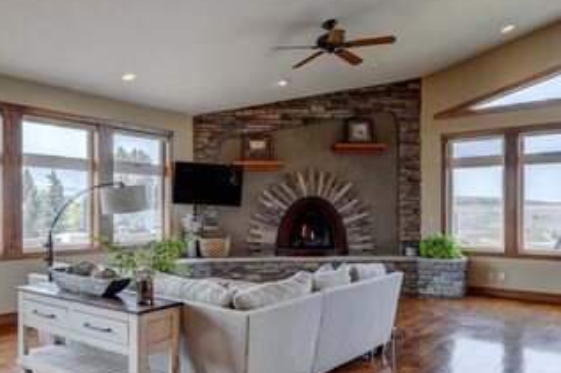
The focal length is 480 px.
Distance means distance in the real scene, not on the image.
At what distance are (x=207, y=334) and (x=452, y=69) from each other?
21.0 ft

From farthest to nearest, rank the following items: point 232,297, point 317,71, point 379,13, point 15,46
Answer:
point 317,71, point 379,13, point 15,46, point 232,297

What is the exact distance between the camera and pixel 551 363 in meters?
4.35

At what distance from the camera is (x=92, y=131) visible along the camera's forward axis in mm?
6344

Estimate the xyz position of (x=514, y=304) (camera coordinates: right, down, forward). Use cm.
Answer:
(303, 162, 698)

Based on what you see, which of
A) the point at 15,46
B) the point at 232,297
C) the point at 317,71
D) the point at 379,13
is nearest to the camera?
the point at 232,297

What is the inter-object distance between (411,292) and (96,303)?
5.73 metres

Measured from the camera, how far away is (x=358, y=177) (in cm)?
801

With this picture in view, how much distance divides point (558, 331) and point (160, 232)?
5290 mm

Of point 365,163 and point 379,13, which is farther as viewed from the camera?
point 365,163

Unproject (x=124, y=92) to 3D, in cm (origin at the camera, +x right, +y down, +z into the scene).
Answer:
(-219, -130, 647)

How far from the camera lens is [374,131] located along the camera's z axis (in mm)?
8059

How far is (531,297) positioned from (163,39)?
603 centimetres

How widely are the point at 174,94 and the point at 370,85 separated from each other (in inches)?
123

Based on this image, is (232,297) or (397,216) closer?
(232,297)

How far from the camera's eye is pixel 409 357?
14.3 feet

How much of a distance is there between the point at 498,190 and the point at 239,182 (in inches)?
151

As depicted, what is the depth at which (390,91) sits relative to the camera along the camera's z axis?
8.08 m

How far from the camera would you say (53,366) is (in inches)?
114

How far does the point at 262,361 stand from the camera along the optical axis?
9.32 ft

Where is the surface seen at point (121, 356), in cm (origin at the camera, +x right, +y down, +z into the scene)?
(-111, 118, 309)

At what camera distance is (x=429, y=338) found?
5035 millimetres

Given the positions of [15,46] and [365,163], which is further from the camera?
[365,163]
